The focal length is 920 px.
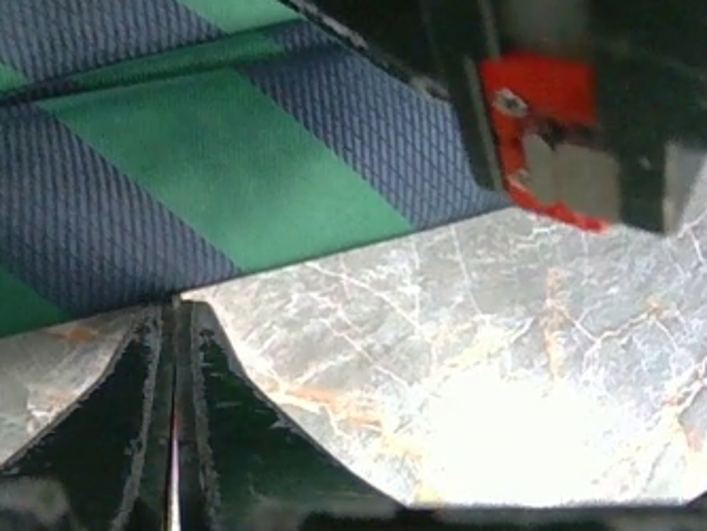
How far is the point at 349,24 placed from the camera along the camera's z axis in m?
0.092

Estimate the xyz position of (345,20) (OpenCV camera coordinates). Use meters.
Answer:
(-0.001, -0.025, 0.092)

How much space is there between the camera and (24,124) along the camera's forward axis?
5.00 inches

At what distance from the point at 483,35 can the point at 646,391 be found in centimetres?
16.7

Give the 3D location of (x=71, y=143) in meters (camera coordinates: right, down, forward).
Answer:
(-0.042, -0.018, 0.131)

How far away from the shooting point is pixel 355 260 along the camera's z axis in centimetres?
16.7

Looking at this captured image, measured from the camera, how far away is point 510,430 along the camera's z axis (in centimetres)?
19.6

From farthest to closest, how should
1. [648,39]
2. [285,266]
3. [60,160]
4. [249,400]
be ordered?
[285,266]
[60,160]
[249,400]
[648,39]

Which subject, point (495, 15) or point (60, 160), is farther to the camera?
point (60, 160)

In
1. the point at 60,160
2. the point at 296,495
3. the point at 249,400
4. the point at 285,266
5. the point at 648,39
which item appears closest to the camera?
the point at 648,39

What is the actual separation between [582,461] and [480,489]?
1.04 inches

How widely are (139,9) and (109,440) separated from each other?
7.3cm

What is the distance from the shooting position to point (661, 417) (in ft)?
0.715

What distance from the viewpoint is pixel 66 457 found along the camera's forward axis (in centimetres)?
8.4

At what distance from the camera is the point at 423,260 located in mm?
175

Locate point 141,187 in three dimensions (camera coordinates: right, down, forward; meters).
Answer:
(-0.033, -0.012, 0.138)

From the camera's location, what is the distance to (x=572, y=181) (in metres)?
0.069

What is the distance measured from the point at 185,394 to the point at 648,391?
0.450 feet

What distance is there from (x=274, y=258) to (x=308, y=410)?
0.033m

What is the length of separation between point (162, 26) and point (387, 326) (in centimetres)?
7.0

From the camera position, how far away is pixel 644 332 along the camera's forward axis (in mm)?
209

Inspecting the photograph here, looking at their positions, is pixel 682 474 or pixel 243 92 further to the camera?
pixel 682 474
